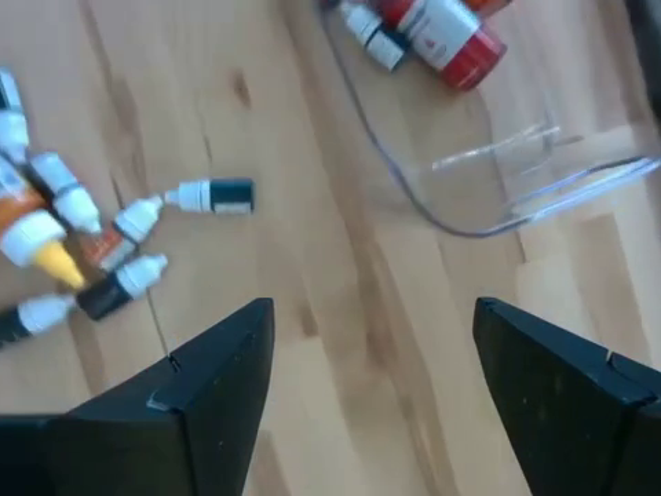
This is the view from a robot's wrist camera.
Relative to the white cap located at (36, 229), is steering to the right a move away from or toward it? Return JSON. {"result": "away from"}
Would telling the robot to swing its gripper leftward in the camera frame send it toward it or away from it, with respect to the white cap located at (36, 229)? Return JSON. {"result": "toward it"}
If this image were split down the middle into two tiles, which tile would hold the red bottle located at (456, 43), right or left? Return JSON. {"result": "right"}
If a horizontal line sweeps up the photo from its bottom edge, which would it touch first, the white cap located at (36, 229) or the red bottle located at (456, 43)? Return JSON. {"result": "the white cap"}
